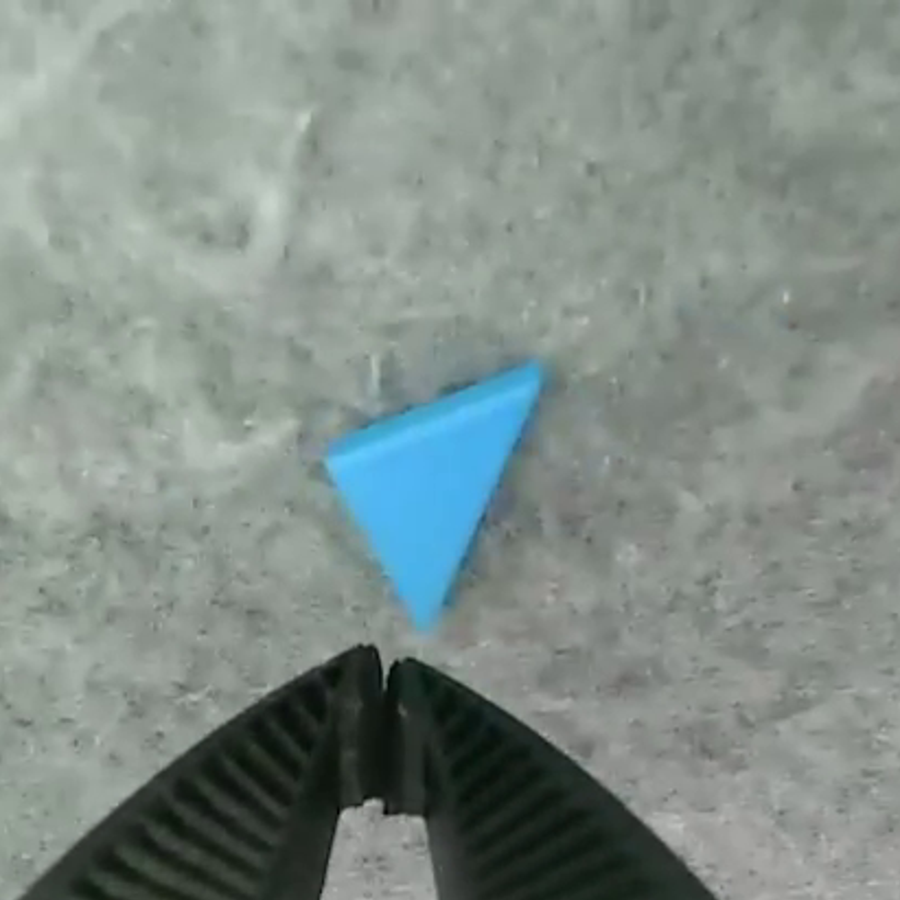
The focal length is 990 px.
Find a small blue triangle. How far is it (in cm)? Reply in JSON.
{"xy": [417, 476], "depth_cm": 14.8}
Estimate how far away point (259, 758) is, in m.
0.106
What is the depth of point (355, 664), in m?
0.125
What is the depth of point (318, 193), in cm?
13.9
